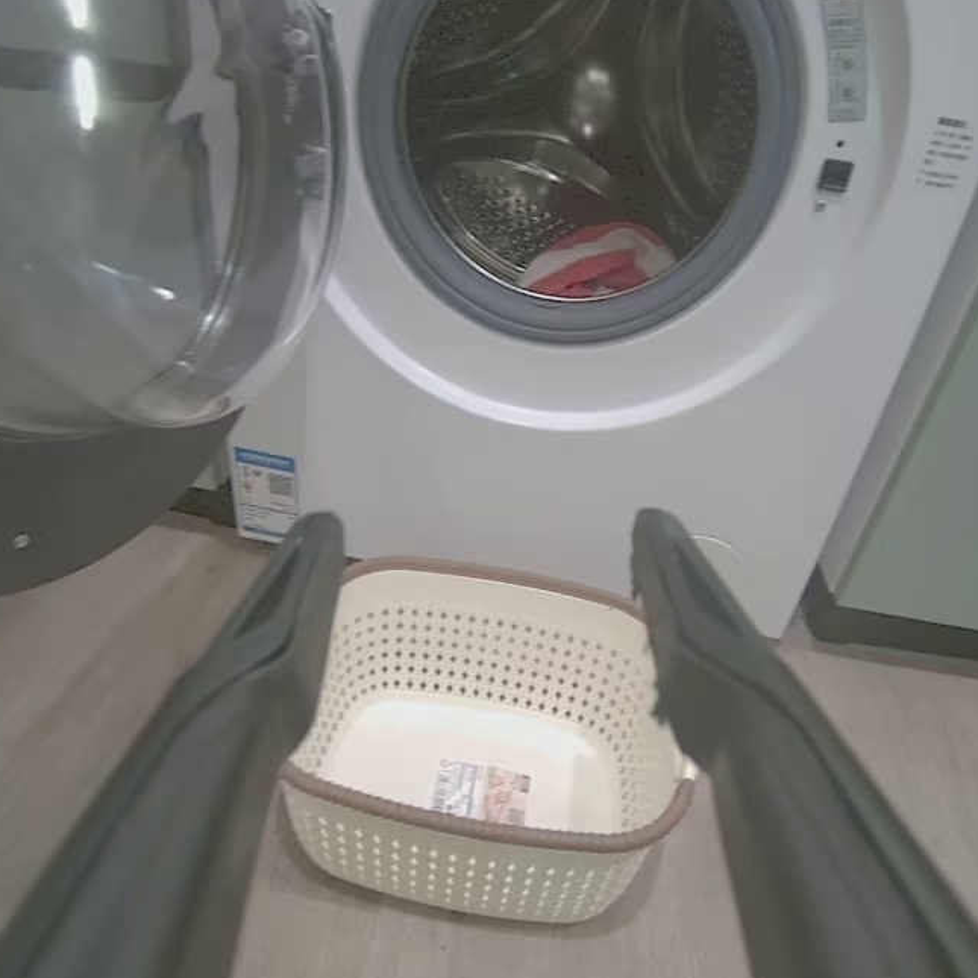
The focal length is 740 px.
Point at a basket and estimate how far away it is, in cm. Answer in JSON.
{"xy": [489, 673], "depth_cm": 68.1}
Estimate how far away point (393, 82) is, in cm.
56.7
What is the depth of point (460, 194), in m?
0.642
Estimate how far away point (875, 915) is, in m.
0.052
